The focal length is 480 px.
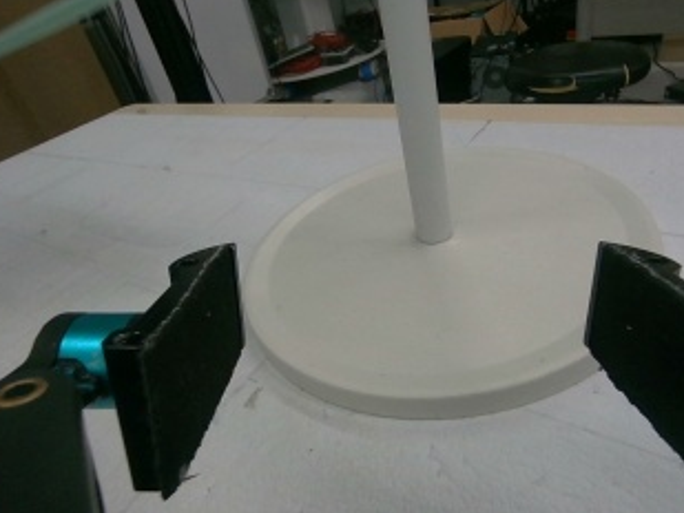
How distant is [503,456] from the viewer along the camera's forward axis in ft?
0.510

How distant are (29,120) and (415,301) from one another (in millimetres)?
1689

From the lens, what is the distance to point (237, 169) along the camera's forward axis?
16.73 inches

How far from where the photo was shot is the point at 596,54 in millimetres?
1045

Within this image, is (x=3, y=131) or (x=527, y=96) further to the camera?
(x=3, y=131)

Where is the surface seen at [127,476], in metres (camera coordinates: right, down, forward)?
(-0.081, 0.084, 0.187)

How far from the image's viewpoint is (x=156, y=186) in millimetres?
434

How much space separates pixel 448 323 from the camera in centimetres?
19.6

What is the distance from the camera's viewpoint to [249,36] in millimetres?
2553

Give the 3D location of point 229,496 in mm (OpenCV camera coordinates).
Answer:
(-39, 84, 169)

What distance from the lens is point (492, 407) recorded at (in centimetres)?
16.7

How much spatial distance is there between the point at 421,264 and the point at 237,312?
0.145 m

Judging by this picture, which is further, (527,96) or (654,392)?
(527,96)

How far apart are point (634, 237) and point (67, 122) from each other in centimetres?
177.5

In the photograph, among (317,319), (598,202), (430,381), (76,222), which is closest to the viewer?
(430,381)

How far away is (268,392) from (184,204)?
229mm

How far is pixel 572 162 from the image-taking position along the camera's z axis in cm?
27.6

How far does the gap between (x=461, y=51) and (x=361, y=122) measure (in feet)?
4.473

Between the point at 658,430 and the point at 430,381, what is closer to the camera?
the point at 658,430

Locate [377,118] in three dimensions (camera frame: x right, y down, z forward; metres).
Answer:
(0.034, -0.130, 0.449)

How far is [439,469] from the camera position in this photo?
158mm

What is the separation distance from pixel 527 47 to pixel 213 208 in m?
2.052

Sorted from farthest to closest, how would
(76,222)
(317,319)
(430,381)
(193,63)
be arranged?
(193,63)
(76,222)
(317,319)
(430,381)
